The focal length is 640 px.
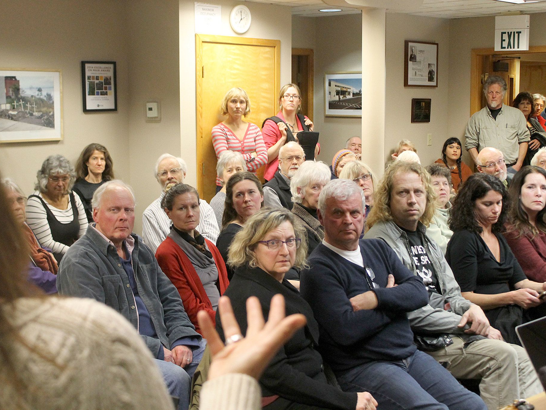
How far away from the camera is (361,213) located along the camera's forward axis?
2769 mm

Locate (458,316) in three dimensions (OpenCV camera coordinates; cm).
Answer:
(86, 51, 298)

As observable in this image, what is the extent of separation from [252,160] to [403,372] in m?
3.60

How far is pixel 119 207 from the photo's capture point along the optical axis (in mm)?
2883

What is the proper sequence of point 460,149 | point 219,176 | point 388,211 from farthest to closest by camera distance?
point 460,149, point 219,176, point 388,211

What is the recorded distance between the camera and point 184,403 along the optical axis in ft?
8.71

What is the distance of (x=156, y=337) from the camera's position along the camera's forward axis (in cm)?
289

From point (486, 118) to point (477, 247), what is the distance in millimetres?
4975

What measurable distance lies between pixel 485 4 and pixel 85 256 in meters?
5.72

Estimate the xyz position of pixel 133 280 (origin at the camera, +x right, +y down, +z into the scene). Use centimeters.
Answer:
(-63, 34, 288)

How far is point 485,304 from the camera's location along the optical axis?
3.30m

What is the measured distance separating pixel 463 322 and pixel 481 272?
0.54m

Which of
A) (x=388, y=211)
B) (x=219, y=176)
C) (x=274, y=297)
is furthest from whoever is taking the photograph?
(x=219, y=176)

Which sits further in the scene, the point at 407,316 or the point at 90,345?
the point at 407,316

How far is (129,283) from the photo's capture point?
2.80 meters

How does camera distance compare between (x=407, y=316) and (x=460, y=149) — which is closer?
(x=407, y=316)

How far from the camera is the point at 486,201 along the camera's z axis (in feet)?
11.4

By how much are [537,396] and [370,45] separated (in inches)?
167

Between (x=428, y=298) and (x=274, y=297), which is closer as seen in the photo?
(x=274, y=297)

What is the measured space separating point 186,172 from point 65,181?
56.1 inches

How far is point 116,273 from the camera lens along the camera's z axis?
2752 millimetres

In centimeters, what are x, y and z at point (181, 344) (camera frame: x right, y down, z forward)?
(-41, 63, 289)

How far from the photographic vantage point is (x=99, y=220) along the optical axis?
2863 millimetres
